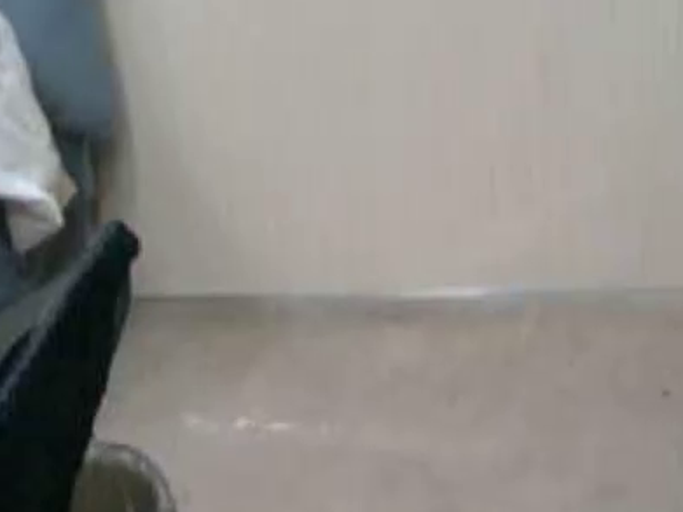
> Estimate how far from the lens the surface at (442,18) is.
A) 1.47 meters B) 2.49 meters C) 0.51 meters D) 0.86 meters
A
> What's the depth of the surface at (598,194) in this frame?
A) 1.45 meters B) 0.73 meters
A
> Let me check the distance from the surface at (133,83) to the surface at (411,282).
A) 0.59 meters B) 0.83 meters
A
> How far is the surface at (212,229) from me, looking through this camera?
A) 1.00 meters B) 2.77 meters C) 1.66 meters
C
> Please report the distance between the lens and the surface at (411,282).
A) 2.27 meters B) 1.10 meters C) 1.58 meters
C
> What's the camera depth reading for the surface at (579,207)?
A) 0.38 meters B) 2.87 meters C) 1.47 meters D) 0.75 meters
C
> Depth of the surface at (133,83) from the viewer?
A) 2.65 meters B) 1.65 meters C) 1.02 meters
B
